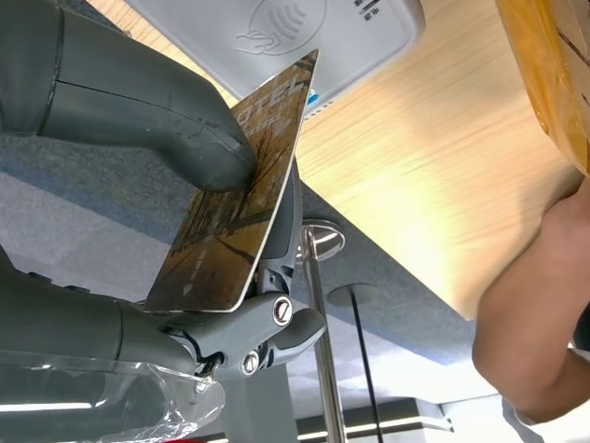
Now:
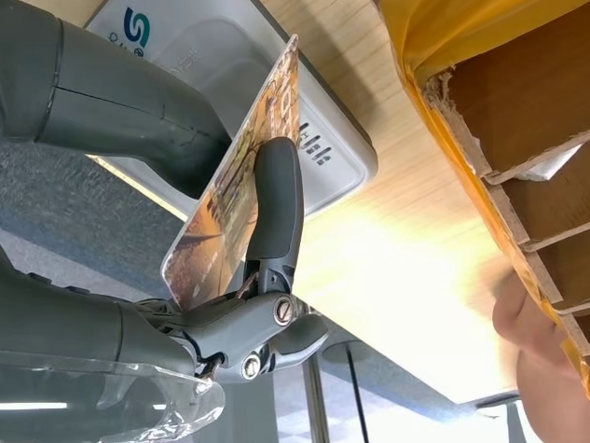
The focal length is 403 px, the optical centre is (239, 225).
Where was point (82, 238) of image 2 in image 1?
[89, 183]
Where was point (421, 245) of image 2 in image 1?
[453, 138]
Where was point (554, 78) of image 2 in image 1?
out of view
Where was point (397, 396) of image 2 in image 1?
[398, 338]
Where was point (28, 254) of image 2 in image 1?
[36, 200]
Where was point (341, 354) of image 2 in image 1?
[345, 298]
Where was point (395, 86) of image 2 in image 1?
out of view
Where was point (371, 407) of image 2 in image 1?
[374, 349]
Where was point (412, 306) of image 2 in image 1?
[436, 210]
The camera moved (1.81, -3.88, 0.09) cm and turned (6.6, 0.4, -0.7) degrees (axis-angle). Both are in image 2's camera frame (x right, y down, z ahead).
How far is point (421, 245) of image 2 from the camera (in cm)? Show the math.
Match in image 1: (453, 138)
Lens distortion: small
Without the rotation = (453, 138) rotated by (-6.6, -0.4, 0.7) degrees = (446, 188)
Disparity in y = 188 - 245 = -57 px
Pixels from centre = 188 - 225 = -37 px
Depth = (focal length · move down - pixels from centre · move ahead) / disparity = (403 · (-3.88) - (-37) · 0.09) / (-57) = (-1563.64 - (-3.33)) / (-57) = -1560.31 / (-57) = 27.4 cm
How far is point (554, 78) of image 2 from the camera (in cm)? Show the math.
Match in image 1: out of view, so can't triangulate
Estimated depth ≈ 11.4 cm
